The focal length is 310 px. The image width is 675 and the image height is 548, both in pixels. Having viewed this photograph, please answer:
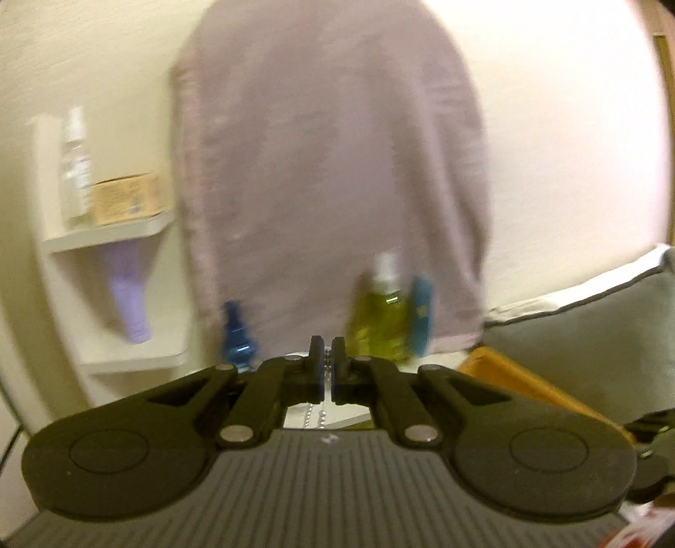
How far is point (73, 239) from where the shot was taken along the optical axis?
0.205 meters

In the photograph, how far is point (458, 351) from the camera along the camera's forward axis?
0.465 m

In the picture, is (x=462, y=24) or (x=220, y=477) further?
(x=462, y=24)

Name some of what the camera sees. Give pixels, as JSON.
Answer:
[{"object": "white pearl necklace", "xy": [315, 415]}]

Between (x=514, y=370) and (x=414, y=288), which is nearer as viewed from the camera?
(x=514, y=370)

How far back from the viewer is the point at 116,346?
268mm

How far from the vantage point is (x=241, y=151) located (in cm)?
30.9

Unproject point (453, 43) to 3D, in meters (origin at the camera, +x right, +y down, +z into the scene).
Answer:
(0.180, -0.330, 0.349)

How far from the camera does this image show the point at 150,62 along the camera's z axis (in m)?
0.258

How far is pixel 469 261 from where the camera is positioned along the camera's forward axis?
44.8 centimetres

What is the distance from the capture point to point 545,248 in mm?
573

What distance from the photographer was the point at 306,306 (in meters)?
0.383

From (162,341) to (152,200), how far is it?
0.145 metres

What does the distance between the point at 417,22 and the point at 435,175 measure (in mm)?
227

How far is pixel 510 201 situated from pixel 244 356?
511mm

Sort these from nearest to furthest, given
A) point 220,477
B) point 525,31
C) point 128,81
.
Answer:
1. point 220,477
2. point 128,81
3. point 525,31

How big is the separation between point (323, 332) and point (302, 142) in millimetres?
234

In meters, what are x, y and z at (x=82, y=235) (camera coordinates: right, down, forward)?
(-0.214, -0.028, 0.209)
